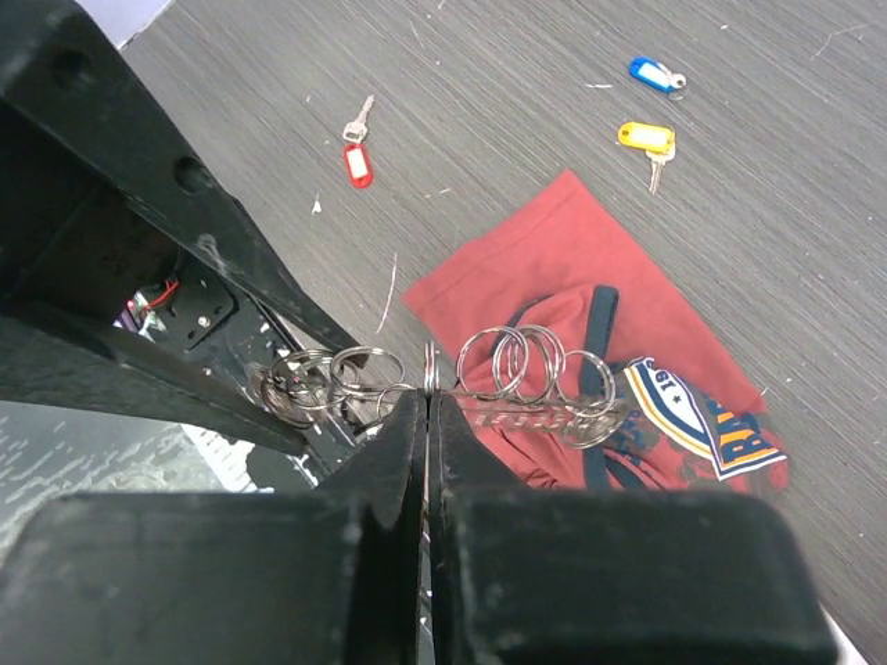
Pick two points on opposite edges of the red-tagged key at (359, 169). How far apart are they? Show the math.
Actual size ≈ 4.6 cm
Edges: (353, 145), (364, 188)
Size in pixels = √((364 - 353)² + (188 - 145)²) = 44 px
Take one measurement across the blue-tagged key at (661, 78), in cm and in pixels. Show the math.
Actual size ≈ 5.1 cm
Edges: (632, 62), (681, 89)
Size in pixels = √((681 - 632)² + (89 - 62)²) = 56 px
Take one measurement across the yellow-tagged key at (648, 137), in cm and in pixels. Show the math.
Actual size ≈ 4.9 cm
Edges: (618, 132), (674, 142)
Size in pixels = √((674 - 618)² + (142 - 132)²) = 57 px
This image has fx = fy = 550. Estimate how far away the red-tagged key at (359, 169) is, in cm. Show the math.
Distance from the camera = focal length × actual size / size in pixels = 550 × 4.6 / 44 = 57.5 cm
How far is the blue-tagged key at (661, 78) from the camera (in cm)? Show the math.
Distance from the camera = focal length × actual size / size in pixels = 550 × 5.1 / 56 = 50.1 cm
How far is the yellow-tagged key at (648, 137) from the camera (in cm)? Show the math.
Distance from the camera = focal length × actual size / size in pixels = 550 × 4.9 / 57 = 47.3 cm
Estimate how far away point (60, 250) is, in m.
0.141
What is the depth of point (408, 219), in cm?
51.7
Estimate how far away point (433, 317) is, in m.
0.475
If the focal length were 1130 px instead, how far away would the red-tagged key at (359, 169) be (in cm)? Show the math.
Distance from the camera = focal length × actual size / size in pixels = 1130 × 4.6 / 44 = 118.1 cm
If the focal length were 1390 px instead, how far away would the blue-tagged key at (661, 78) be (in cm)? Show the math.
Distance from the camera = focal length × actual size / size in pixels = 1390 × 5.1 / 56 = 126.6 cm
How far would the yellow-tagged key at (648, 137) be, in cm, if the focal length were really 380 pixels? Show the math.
Distance from the camera = focal length × actual size / size in pixels = 380 × 4.9 / 57 = 32.7 cm
